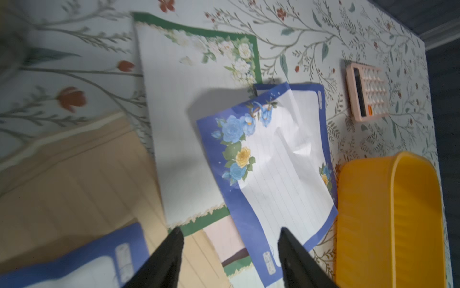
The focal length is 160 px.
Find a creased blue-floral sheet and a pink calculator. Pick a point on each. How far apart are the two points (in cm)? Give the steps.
Creased blue-floral sheet: pixel (273, 162), depth ≈ 18.4 cm
Pink calculator: pixel (367, 92), depth ≈ 26.5 cm
Offset across the image ≈ 20.3 cm
Depth offset = 26.5 − 18.4 = 8.1 cm
Straight-line distance = √(offset across the image² + depth offset²) = √(20.3² + 8.1²) = 21.9 cm
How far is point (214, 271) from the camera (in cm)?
13.8
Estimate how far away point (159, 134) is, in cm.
13.2
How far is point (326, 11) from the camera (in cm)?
25.4
